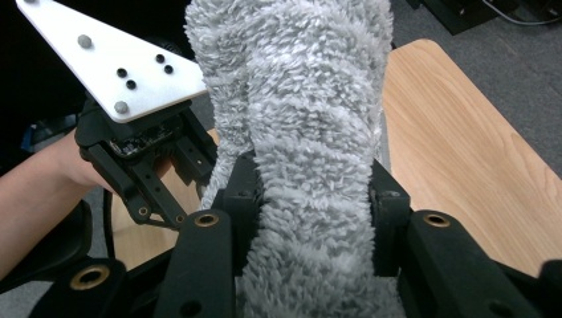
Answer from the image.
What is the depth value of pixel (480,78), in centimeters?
113.3 centimeters

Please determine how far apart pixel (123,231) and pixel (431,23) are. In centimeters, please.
143.9 centimeters

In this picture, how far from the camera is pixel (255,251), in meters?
0.074 meters

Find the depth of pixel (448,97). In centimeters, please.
43.0 centimeters

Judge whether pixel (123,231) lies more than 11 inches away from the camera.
yes

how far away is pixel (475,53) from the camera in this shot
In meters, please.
1.182 meters

